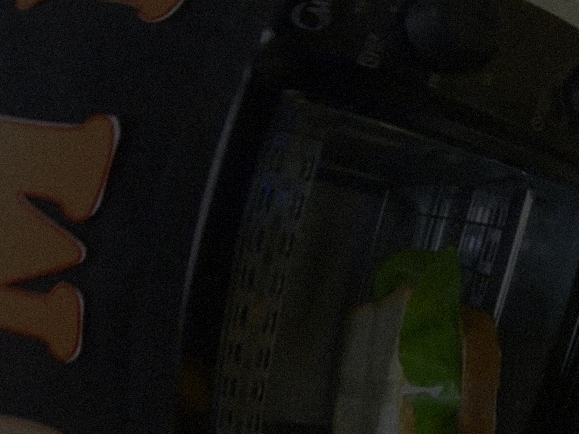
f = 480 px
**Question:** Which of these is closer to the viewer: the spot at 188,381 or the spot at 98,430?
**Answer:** the spot at 188,381

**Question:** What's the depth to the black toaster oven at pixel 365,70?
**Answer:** about 13.7 centimeters

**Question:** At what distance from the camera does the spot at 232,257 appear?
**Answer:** about 14.2 centimeters

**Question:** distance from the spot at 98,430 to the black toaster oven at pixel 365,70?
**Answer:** about 71.0 centimeters

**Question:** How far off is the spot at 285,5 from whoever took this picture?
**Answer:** about 13.3 centimeters

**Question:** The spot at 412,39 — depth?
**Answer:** about 13.5 centimeters

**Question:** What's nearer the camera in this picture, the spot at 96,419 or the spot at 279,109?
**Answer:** the spot at 279,109

